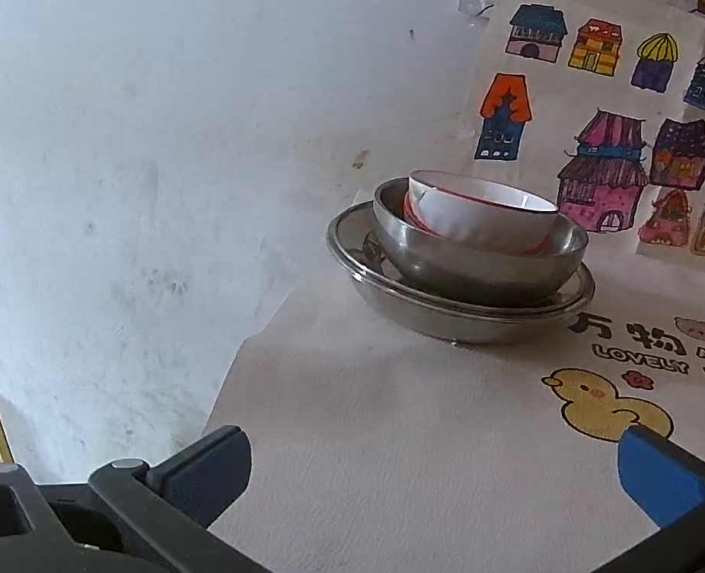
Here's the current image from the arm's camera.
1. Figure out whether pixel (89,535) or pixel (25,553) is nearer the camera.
pixel (25,553)
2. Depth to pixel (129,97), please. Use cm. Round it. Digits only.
54
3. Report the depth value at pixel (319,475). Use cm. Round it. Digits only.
21
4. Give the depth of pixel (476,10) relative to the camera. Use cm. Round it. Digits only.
43
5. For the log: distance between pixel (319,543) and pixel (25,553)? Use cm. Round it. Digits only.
13
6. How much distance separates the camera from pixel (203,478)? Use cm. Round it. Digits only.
11
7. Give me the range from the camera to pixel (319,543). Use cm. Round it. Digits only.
18
